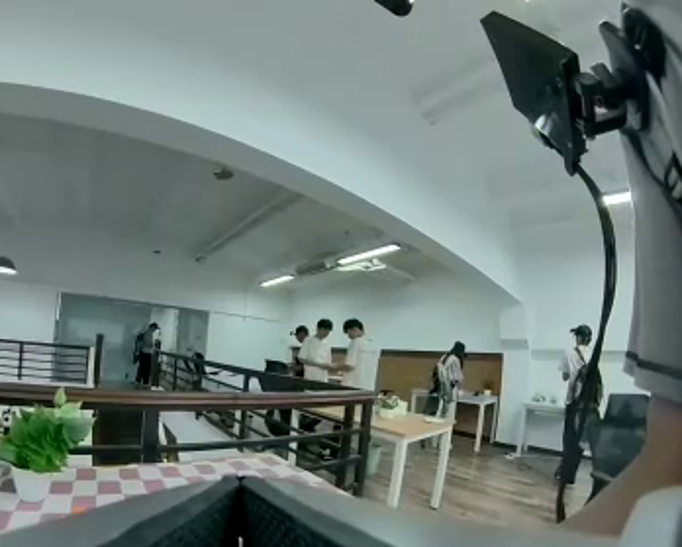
Out of the spot at pixel (302, 269) and the spot at pixel (234, 228), closest to the camera is the spot at pixel (234, 228).
Between the spot at pixel (461, 475) and the spot at pixel (500, 277), the nearer to the camera turns out to be the spot at pixel (461, 475).
For the spot at pixel (4, 124) versus the spot at pixel (98, 71), the deeper object is the spot at pixel (4, 124).
From the lens, the spot at pixel (142, 112) is about 1.02 m away.
Straight-line distance, the spot at pixel (4, 124) to the spot at pixel (461, 475): 6.60 m.
Measured point to point, the spot at pixel (234, 228) and the spot at pixel (142, 112) are 4.25 m apart.
The spot at pixel (302, 269) and the spot at pixel (500, 277) are 3.53 m apart.
